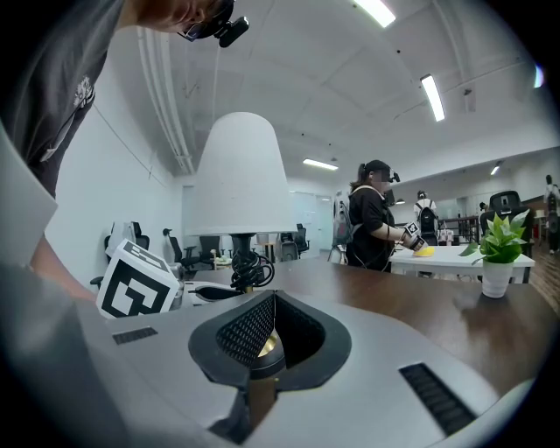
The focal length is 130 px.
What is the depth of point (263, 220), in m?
0.127
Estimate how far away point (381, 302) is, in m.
0.297
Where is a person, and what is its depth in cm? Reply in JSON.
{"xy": [372, 220], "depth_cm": 73.4}
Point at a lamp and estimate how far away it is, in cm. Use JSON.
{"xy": [238, 176], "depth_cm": 12.8}
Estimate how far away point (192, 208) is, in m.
0.136
